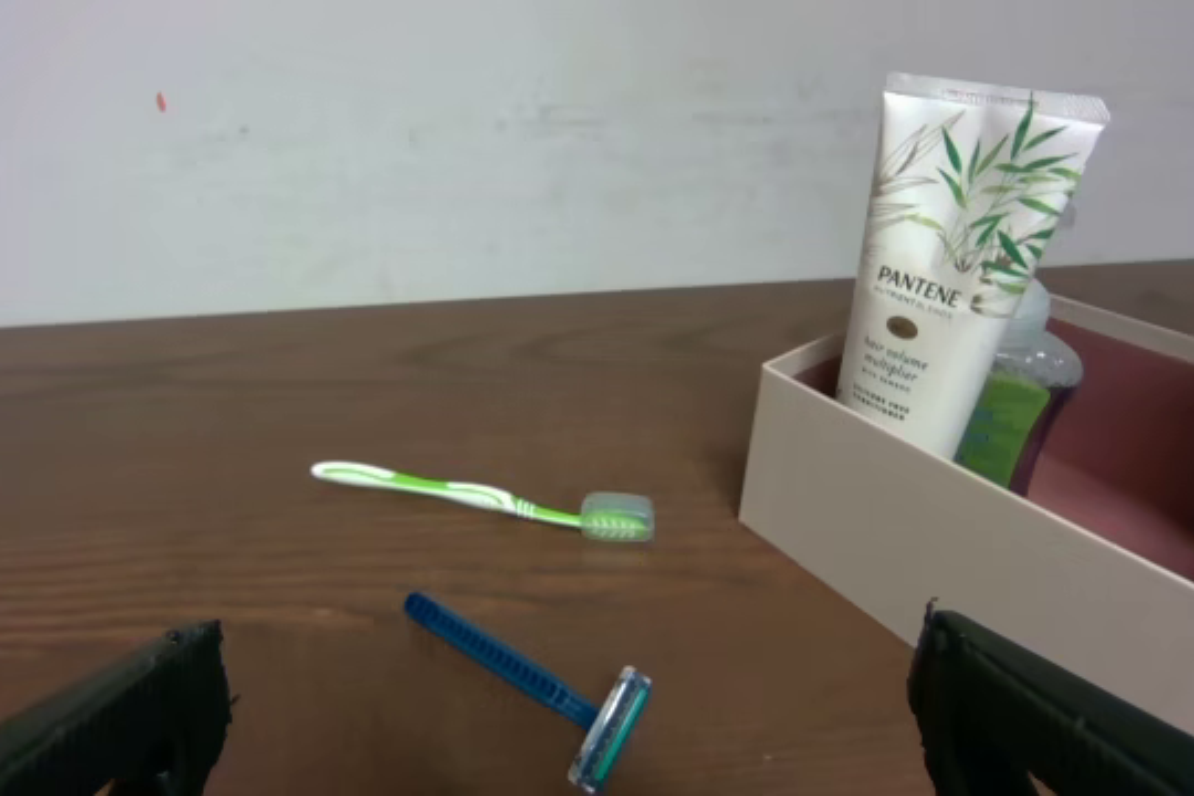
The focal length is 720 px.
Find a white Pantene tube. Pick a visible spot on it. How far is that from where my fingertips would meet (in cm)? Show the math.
Where the fingertips would meet: pixel (548, 653), depth ≈ 9.5 cm
White Pantene tube: pixel (985, 144), depth ≈ 24.7 cm
Ahead = object depth - fingertip depth = 24.7 - 9.5 = 15.2 cm
Right of the fingertips ≈ 15.0 cm
Down from the fingertips ≈ -12.2 cm
Straight-line distance = √(ahead² + right² + down²) = √(15.2² + 15.0² + (-12.2)²) = 24.6 cm
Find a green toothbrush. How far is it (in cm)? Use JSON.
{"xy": [618, 516], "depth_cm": 35.5}
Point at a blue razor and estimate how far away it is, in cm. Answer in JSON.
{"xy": [606, 721], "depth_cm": 25.8}
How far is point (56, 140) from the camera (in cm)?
51.0
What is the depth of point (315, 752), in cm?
26.3
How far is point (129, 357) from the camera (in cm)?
52.9
